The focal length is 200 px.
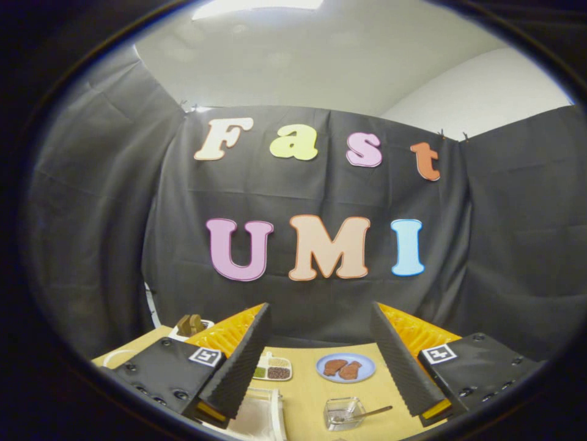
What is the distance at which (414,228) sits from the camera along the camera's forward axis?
2.858 feet

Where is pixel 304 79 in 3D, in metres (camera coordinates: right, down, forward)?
(0.032, -1.864, 1.764)

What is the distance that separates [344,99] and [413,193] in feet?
6.456

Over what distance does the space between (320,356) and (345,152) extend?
1117 mm

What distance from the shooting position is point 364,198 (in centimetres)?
94.2

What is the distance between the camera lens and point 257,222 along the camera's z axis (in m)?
0.918

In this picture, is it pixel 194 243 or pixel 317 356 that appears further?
pixel 194 243

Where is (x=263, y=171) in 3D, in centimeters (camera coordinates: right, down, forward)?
(-15.6, -27.6, 96.6)

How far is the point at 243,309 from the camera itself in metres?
0.851

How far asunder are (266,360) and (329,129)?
51.77 inches

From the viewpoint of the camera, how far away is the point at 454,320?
0.712 m

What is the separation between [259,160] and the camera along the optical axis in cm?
97.8

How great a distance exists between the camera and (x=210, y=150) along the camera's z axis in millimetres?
982

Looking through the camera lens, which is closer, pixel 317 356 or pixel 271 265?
pixel 317 356

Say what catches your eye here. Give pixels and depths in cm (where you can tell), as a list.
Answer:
- round light-blue plate [346,367]: 49.2 cm
- small white divided tray [274,368]: 50.7 cm
- slim metal spoon [357,417]

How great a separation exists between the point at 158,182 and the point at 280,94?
6.409ft

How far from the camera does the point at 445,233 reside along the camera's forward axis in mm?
827

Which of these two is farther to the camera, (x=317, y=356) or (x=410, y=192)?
(x=410, y=192)
